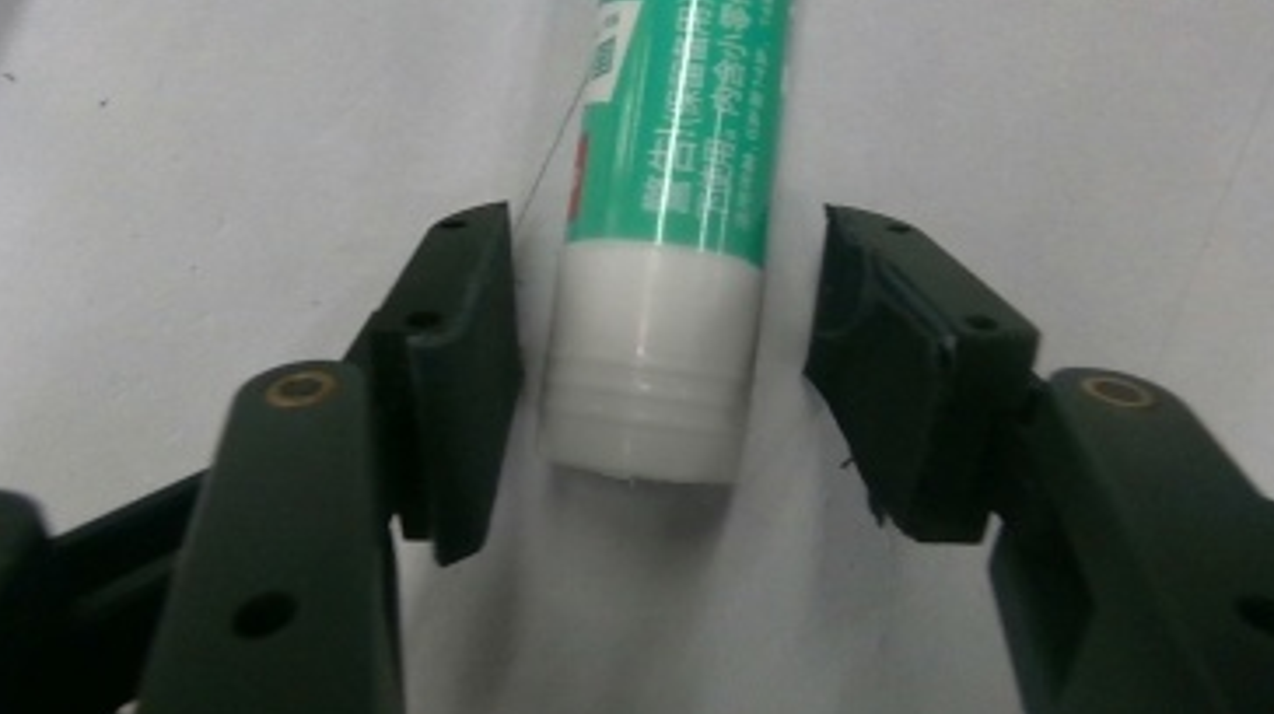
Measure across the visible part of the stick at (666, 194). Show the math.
Actual span: about 2.3 cm
Edge pixels: (572, 184), (767, 205)
Span in pixels = sqrt((767 - 572)^2 + (205 - 184)^2) = 196 px
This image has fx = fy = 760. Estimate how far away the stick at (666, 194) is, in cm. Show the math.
Depth = focal length * actual span / span in pixels = 760 * 2.3 / 196 = 8.9 cm
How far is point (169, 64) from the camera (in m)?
0.108
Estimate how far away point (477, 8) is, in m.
0.110
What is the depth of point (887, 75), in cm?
11.0
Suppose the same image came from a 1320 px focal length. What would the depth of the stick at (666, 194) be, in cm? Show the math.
Depth = focal length * actual span / span in pixels = 1320 * 2.3 / 196 = 15.5 cm
